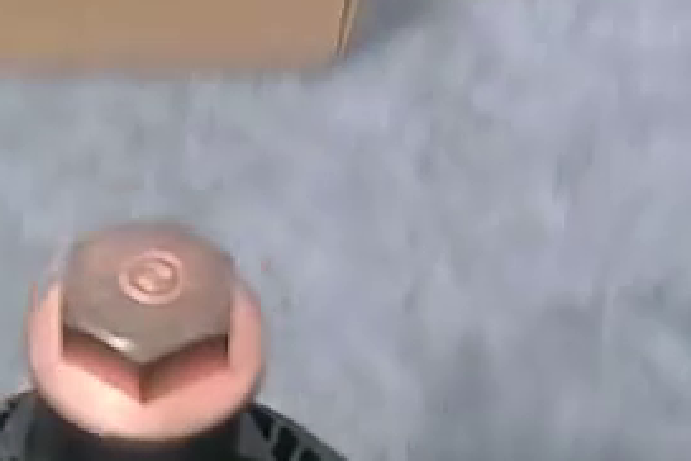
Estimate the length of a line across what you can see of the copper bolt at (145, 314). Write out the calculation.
Actual span ≈ 1.9 cm
Edges: (145, 224), (145, 439)
Span in pixels = 439 − 224 = 215 px
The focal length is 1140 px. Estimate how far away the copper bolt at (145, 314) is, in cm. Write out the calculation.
Distance from the camera = focal length × actual span / span in pixels = 1140 × 1.9 / 215 = 10.1 cm
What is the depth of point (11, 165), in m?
0.299
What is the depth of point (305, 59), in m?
0.308
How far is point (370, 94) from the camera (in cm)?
31.1
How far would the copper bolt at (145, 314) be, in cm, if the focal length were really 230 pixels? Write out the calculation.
Distance from the camera = focal length × actual span / span in pixels = 230 × 1.9 / 215 = 2.0 cm
